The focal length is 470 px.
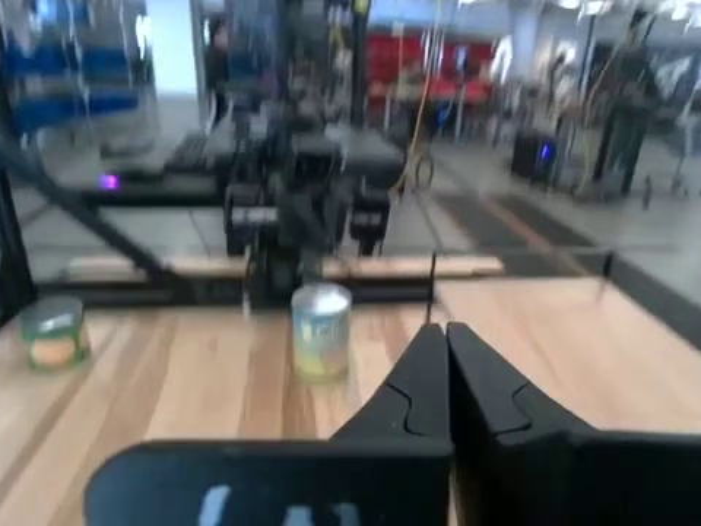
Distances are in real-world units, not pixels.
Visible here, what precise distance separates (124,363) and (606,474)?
0.632 metres

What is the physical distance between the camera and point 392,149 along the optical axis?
122.3 cm

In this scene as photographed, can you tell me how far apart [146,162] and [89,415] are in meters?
0.776

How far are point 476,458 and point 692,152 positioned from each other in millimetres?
5139

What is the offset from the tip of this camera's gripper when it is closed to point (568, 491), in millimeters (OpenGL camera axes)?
(0, -2, 66)

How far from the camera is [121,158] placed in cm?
118.9

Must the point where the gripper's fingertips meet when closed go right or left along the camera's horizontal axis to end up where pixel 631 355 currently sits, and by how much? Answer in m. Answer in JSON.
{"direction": "right", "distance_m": 0.213}

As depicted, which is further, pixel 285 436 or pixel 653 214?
pixel 653 214

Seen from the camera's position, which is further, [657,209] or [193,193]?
[657,209]

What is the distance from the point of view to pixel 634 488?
0.108ft

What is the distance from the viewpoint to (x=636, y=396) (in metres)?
0.320

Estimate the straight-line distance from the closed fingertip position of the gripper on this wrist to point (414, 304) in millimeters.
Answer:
648

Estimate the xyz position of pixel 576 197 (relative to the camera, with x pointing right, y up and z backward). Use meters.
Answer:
(1.993, 0.574, -3.973)

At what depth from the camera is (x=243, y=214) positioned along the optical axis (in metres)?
0.518

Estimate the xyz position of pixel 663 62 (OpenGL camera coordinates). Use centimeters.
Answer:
(276.6, 177.7, -388.7)

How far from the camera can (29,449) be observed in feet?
1.517

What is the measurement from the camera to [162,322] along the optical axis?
2.216ft

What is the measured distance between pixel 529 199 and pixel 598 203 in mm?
588

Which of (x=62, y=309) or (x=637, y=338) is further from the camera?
(x=62, y=309)

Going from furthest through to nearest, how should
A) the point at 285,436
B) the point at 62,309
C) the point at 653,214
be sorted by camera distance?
the point at 653,214, the point at 62,309, the point at 285,436

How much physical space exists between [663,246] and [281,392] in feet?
10.926

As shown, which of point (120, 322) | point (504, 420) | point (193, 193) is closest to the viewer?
point (504, 420)

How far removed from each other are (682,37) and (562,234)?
2376 mm

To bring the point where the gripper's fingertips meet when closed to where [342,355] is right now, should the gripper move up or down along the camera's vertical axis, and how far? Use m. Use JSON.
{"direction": "down", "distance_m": 0.090}

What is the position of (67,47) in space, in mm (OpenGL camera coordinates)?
(-2119, 1623, -3699)

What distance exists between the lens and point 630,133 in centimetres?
411.6

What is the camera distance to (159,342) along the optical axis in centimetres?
63.0
